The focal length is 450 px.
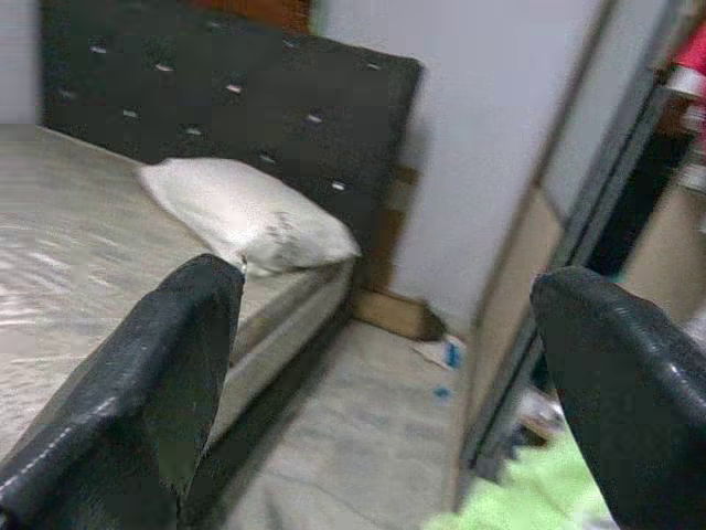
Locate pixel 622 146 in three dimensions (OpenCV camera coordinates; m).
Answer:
(0.522, -0.223, 0.870)

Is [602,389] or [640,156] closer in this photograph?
[602,389]

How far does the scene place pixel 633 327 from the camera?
71 millimetres

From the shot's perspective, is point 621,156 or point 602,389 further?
point 621,156

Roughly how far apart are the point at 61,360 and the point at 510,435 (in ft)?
2.89

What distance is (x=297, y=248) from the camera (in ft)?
3.51

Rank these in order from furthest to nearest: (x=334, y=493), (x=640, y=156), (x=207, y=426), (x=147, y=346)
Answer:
(x=334, y=493)
(x=640, y=156)
(x=207, y=426)
(x=147, y=346)

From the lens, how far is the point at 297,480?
1.04 m

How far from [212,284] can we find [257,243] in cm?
93.7

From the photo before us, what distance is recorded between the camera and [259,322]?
875 millimetres

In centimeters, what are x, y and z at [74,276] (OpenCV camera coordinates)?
(-52.2, 2.8, 84.6)

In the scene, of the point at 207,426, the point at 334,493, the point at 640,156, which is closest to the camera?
the point at 207,426

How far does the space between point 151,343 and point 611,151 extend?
1.00 m

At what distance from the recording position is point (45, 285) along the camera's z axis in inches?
31.49

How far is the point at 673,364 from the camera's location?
0.06 meters

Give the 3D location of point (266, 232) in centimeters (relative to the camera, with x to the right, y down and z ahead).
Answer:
(-19.4, -6.5, 101.8)

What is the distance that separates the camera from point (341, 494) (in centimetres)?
103.8

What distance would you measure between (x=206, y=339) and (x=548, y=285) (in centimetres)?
7.2

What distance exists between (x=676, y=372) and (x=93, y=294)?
906mm

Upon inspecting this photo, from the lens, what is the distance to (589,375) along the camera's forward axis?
0.08 m

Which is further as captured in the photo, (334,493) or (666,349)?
(334,493)

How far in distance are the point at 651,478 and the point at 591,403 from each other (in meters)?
0.02

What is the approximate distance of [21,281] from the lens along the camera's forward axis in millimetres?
793
